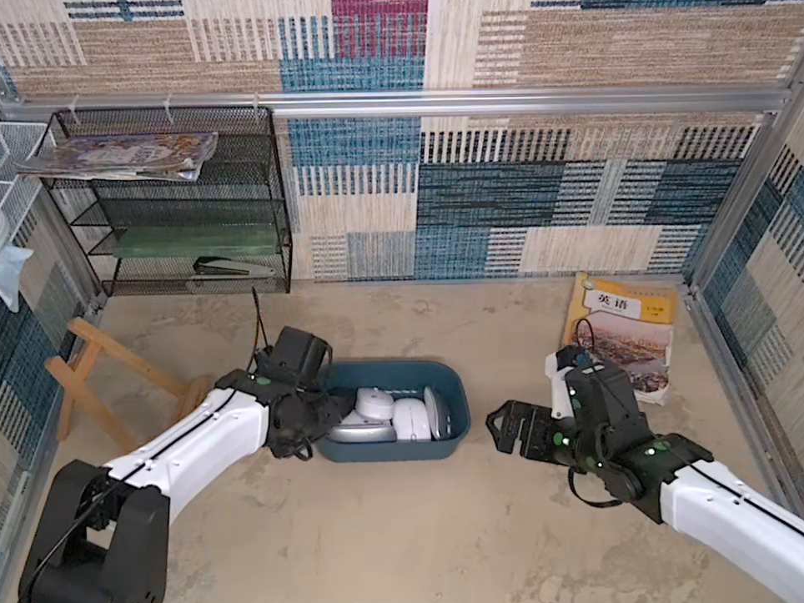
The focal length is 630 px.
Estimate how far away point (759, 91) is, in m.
0.956
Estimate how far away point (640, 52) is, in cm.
92.3
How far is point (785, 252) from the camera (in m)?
1.008
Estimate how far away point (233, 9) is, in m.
0.857
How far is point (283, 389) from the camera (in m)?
0.670
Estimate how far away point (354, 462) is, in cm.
95.6
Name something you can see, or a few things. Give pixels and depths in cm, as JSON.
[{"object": "magazine on shelf top", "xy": [121, 151], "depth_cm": 91.8}, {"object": "black wire mesh shelf", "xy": [224, 230], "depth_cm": 113.8}]
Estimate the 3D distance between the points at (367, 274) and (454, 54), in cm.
45.6
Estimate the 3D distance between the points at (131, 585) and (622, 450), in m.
0.483
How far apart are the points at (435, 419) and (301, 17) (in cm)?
60.5
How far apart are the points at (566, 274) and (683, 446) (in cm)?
68.1
